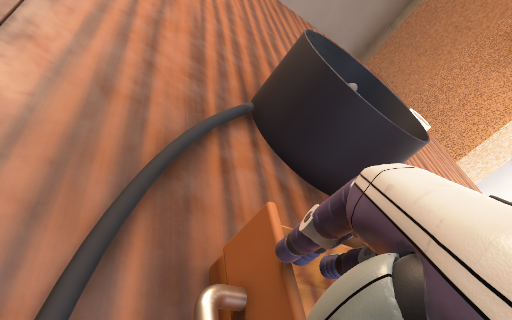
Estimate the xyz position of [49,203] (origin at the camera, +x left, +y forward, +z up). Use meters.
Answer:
(0.145, 0.244, -0.031)

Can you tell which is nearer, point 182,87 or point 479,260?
point 479,260

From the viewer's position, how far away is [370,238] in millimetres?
104

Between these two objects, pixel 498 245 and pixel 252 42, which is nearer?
pixel 498 245

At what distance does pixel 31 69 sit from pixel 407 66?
203.7cm

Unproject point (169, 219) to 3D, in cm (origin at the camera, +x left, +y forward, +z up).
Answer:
(7.5, 30.0, -5.2)

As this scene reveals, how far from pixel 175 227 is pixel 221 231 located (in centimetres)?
4.9

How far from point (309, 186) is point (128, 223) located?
0.952 ft

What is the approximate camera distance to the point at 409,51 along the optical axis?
201.7 cm

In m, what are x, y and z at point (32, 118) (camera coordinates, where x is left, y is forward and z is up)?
(0.184, 0.286, 0.034)

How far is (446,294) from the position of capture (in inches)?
2.44

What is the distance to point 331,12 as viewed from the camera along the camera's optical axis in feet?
8.404

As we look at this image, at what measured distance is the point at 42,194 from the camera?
245 mm

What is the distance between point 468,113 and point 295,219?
1528 millimetres

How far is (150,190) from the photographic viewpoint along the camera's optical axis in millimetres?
310

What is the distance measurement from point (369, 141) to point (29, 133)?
380mm

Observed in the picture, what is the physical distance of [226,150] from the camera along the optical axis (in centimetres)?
43.2

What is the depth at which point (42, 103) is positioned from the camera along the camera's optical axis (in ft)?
0.995

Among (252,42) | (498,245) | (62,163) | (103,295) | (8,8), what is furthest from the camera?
(252,42)

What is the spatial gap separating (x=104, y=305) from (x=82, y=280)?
0.081 feet

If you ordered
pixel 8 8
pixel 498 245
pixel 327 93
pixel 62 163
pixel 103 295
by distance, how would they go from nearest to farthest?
1. pixel 498 245
2. pixel 103 295
3. pixel 62 163
4. pixel 8 8
5. pixel 327 93

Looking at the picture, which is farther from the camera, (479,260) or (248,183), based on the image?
(248,183)

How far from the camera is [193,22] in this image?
0.684 m
